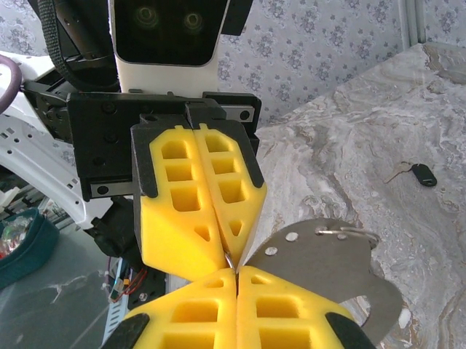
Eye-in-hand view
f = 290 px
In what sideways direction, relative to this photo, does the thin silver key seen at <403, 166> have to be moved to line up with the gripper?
Left.
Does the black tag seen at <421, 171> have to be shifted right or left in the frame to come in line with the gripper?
Left.
